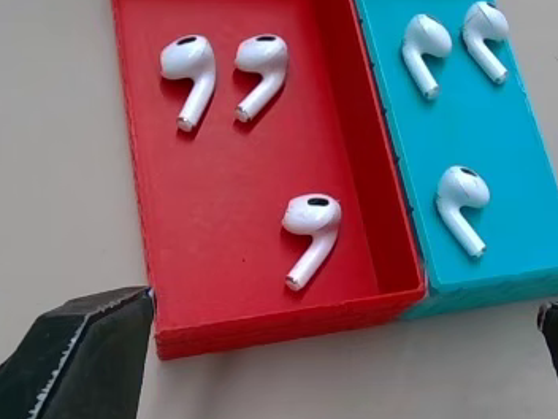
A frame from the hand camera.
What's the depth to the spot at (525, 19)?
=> 25.0 centimeters
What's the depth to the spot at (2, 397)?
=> 6.3 centimeters
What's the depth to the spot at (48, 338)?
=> 7.2 centimeters
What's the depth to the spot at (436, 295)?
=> 16.8 centimeters
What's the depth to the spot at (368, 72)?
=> 18.9 centimeters
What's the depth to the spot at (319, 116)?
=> 21.4 centimeters
